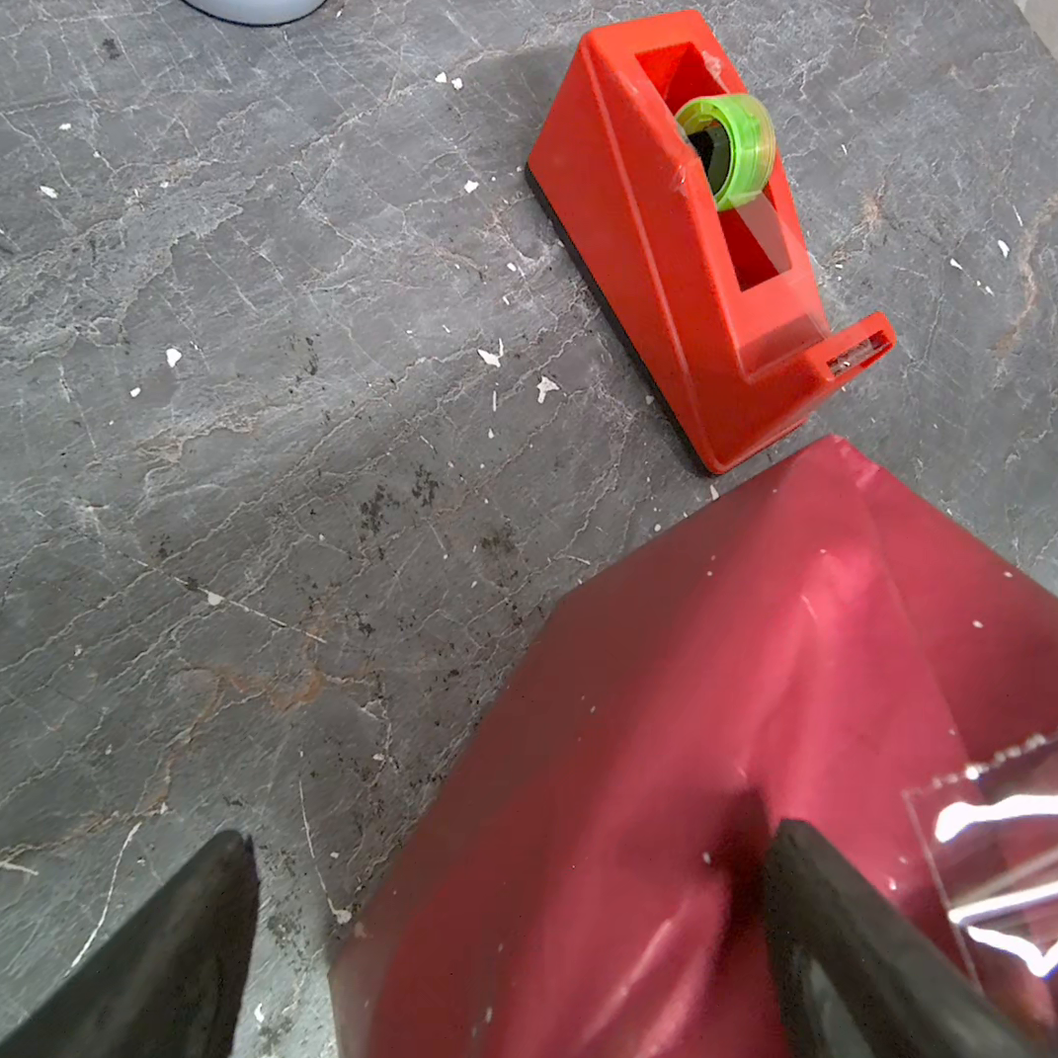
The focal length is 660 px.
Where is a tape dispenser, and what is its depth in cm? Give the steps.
Position in the image: (652, 241)
Opposite edges: (583, 37), (809, 414)
Size in pixels = sqrt((809 - 583)^2 + (414 - 37)^2) = 440 px
Real size: about 14.9 cm
Distance = focal length * real size / size in pixels = 660 * 14.9 / 440 = 22.4 cm
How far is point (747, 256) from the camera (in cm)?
25.0
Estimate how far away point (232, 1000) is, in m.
0.090
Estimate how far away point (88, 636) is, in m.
0.190
